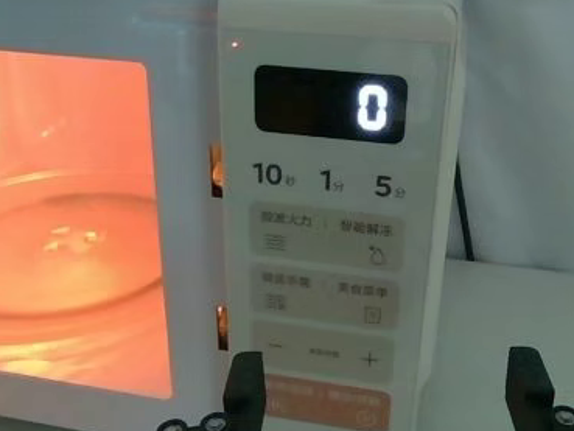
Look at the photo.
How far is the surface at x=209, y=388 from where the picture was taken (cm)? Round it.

roughly 28 cm

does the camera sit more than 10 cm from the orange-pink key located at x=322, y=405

yes

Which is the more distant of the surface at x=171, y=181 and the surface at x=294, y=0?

the surface at x=171, y=181

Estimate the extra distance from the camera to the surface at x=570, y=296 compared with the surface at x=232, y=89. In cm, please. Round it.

roughly 28 cm

